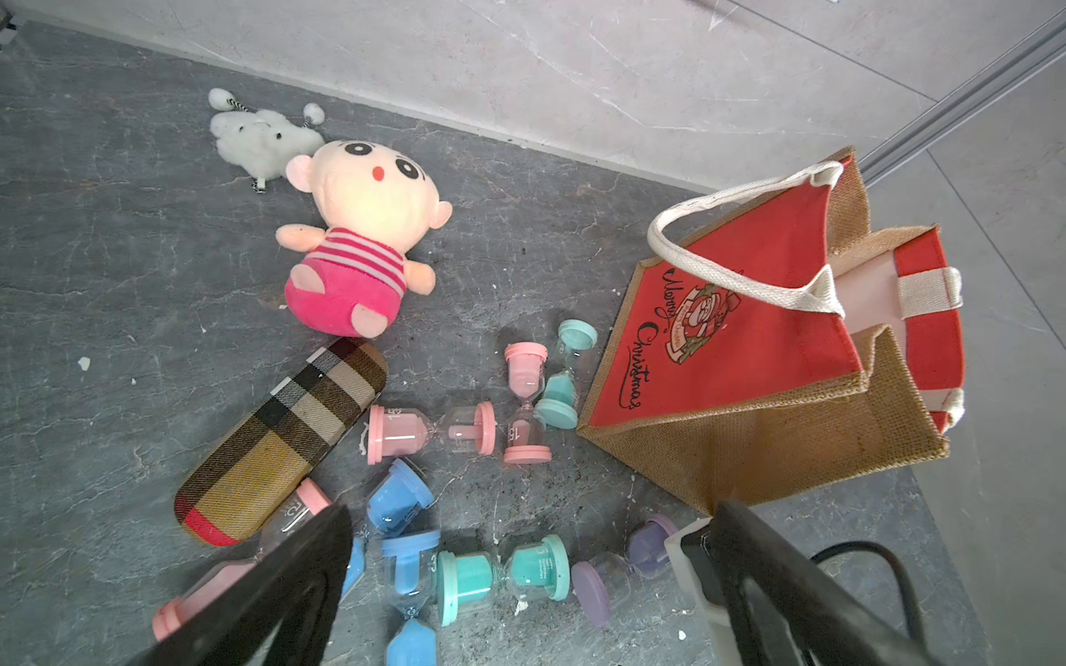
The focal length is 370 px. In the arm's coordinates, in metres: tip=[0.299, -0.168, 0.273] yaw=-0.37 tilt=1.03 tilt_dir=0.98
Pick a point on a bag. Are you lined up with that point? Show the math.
Bag: at (753, 398)
Spot straight below the gripper: (427, 540)
Offset right in the image ~ 0.187 m
Offset up in the image ~ 0.078 m
Image right, in the arm's axes = (cos(yaw), sin(yaw)) = (cos(-0.37), sin(-0.37)) = (0.932, -0.362)
Image up, in the arm's axes = (-sin(yaw), cos(yaw)) = (0.362, 0.932)
Move = offset right * image right + offset up * image up = 0.187 * (0.932, -0.362) + 0.078 * (0.362, 0.932) = (0.203, 0.005) m
New position = tip + move = (0.299, -0.168) + (0.203, 0.005) = (0.502, -0.163) m
Length of the move = sqrt(0.203**2 + 0.005**2) = 0.203 m
Lined up (within 0.02 m)? 0.203 >= 0.02, so no
